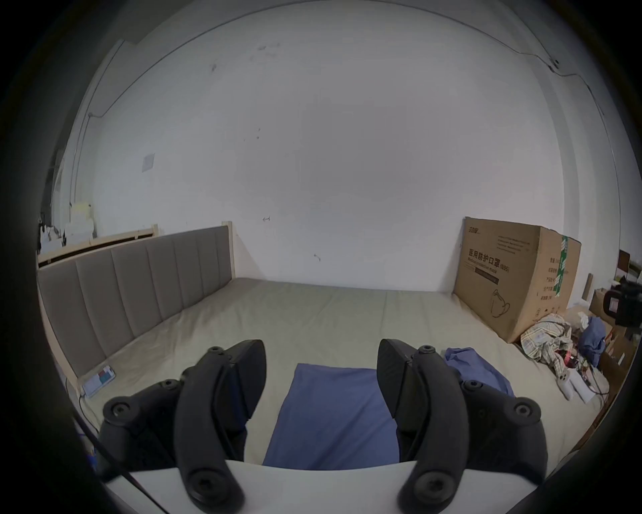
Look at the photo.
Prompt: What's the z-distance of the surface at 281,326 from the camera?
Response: about 0.700 m

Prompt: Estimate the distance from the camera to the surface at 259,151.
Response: about 1.050 m

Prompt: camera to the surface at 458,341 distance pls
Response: about 0.571 m

